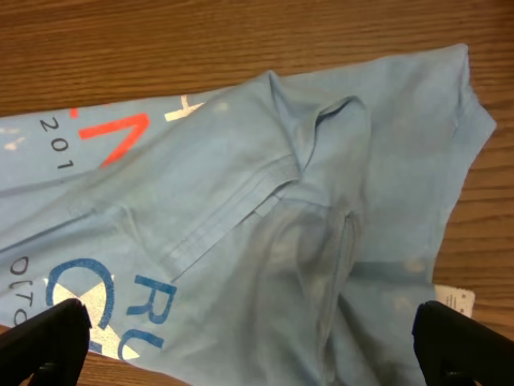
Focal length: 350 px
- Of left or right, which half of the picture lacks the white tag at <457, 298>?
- Left
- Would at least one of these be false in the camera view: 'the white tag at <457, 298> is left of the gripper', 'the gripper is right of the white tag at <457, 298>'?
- Yes
